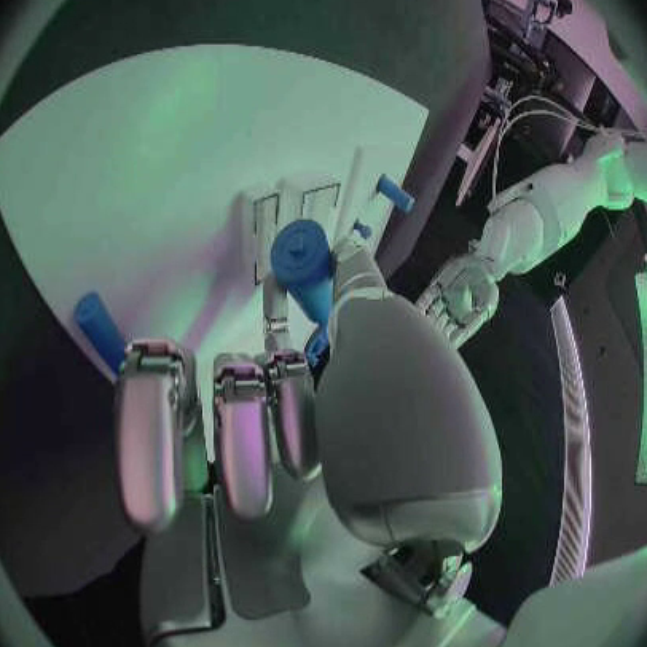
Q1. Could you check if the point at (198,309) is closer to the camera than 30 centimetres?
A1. yes

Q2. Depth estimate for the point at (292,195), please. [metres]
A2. 0.129 metres

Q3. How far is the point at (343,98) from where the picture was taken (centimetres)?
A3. 12.3 centimetres

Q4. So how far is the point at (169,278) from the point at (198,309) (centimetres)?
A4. 3.3 centimetres

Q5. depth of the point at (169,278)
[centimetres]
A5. 10.4 centimetres

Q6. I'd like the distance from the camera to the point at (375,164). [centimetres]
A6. 20.4 centimetres

